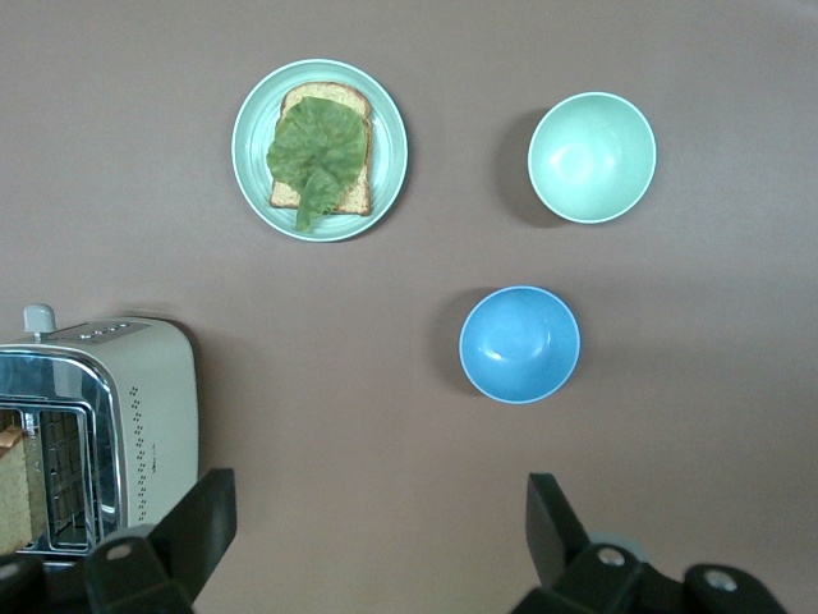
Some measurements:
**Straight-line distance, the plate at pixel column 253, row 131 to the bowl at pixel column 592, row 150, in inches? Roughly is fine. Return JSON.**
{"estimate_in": 15}

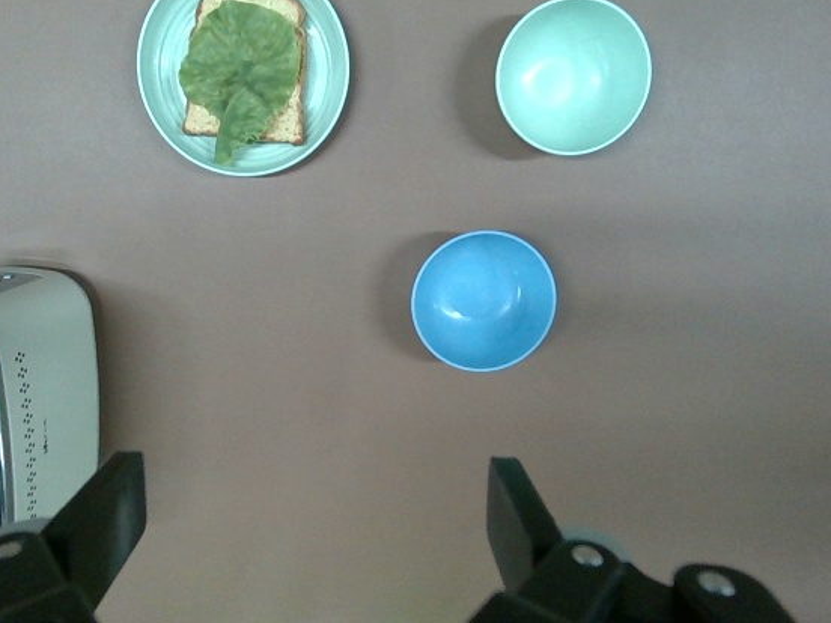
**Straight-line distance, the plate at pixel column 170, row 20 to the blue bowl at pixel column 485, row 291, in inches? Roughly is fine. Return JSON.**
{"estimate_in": 16}

